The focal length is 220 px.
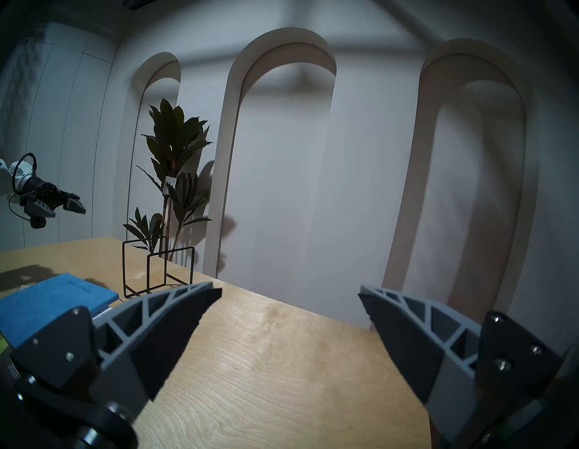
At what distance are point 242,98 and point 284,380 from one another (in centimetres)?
189.7

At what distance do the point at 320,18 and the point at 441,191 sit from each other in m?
1.380

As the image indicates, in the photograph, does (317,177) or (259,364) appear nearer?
(259,364)

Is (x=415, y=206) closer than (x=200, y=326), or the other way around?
(x=200, y=326)

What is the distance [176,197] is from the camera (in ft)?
5.043

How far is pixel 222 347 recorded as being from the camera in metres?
0.401

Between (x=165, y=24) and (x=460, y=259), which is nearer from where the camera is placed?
(x=460, y=259)

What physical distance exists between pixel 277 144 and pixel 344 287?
43.88 inches

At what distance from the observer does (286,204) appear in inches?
64.24

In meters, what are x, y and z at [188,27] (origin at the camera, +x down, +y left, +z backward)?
(-1.746, 0.864, -1.614)

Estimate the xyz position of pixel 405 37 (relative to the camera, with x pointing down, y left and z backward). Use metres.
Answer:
(-1.133, -0.719, -1.091)

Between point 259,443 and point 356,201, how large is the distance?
48.13 inches

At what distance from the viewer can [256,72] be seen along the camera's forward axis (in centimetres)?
163.9

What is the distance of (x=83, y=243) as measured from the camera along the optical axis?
752 mm

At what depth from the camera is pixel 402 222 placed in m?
1.374

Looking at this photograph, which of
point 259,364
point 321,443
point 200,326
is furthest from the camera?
point 200,326

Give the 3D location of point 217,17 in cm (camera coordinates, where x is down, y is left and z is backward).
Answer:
(-172.0, 56.8, -151.1)

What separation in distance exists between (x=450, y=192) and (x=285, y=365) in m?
1.425

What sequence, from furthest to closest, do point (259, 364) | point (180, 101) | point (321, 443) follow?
point (180, 101), point (259, 364), point (321, 443)

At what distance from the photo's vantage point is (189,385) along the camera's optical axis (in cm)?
30.0

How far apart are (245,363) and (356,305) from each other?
112.4 centimetres

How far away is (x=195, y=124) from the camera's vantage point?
4.481 ft

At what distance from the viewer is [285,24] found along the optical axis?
1.334 meters
